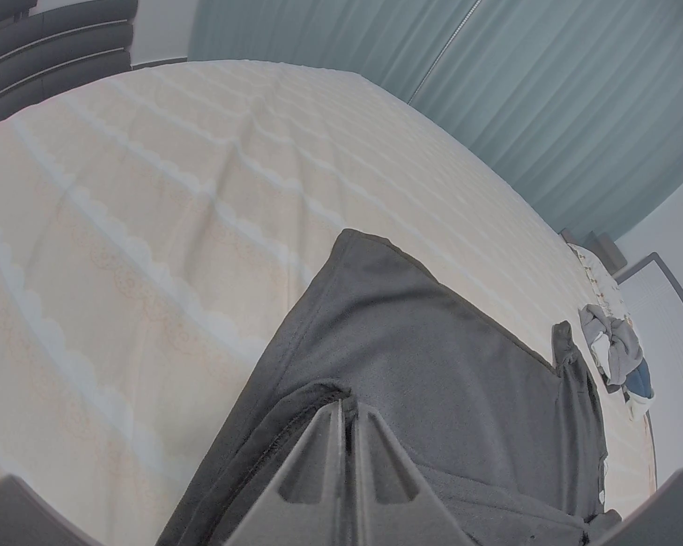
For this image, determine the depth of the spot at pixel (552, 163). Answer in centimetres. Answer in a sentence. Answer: It's 107.9 centimetres away.
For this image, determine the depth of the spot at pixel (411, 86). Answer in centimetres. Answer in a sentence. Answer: It's 112.6 centimetres away.
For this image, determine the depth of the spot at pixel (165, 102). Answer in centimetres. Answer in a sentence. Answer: It's 24.4 centimetres away.
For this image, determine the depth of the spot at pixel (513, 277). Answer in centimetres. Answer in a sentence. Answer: It's 36.9 centimetres away.
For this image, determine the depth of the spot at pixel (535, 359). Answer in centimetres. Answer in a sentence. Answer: It's 25.5 centimetres away.
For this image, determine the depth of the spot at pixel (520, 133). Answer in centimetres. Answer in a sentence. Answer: It's 106.1 centimetres away.
